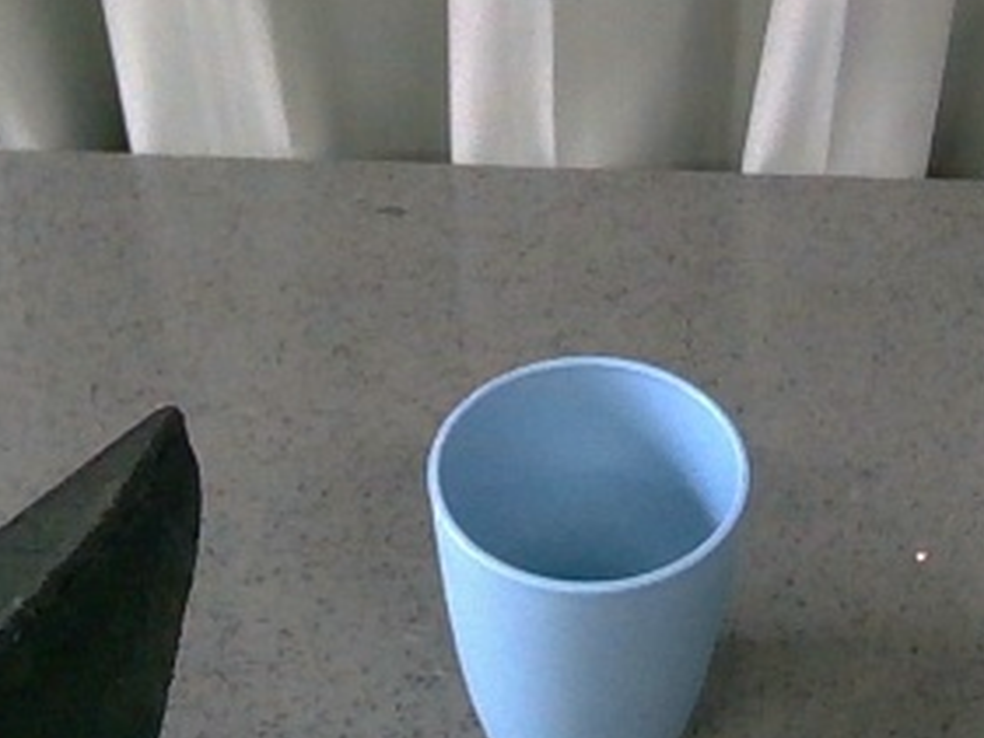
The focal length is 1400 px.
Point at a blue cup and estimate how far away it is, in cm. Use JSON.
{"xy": [586, 477], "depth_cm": 39.1}
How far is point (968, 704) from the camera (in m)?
0.410
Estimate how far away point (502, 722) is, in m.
0.359
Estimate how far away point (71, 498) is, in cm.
8.6
